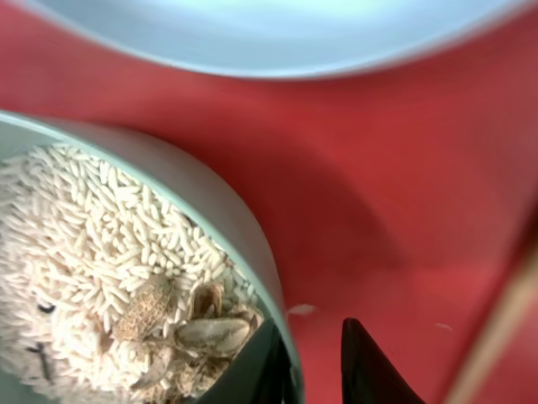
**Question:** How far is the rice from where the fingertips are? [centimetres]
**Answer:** The gap is 7.9cm.

